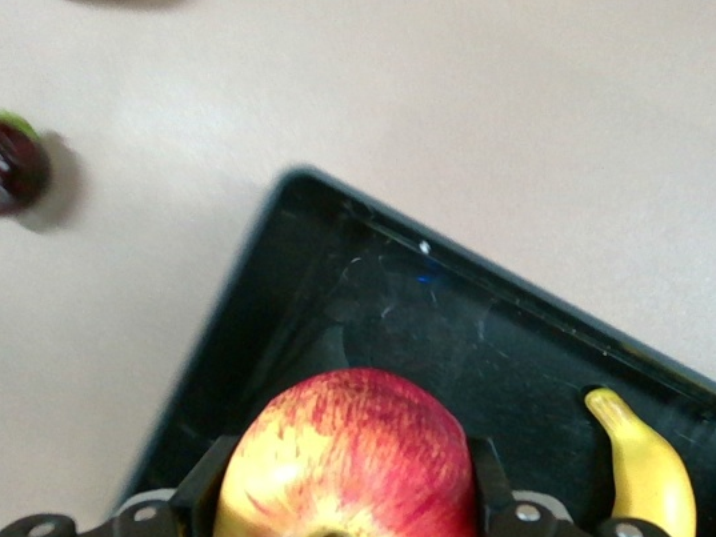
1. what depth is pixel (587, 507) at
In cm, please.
29.8cm
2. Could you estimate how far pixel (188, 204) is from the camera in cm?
33.5cm
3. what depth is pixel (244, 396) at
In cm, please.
32.6cm
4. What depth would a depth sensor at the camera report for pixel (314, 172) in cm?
21.8cm
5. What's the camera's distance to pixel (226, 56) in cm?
32.8cm
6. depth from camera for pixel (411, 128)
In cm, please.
31.1cm
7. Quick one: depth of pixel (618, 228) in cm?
29.2cm
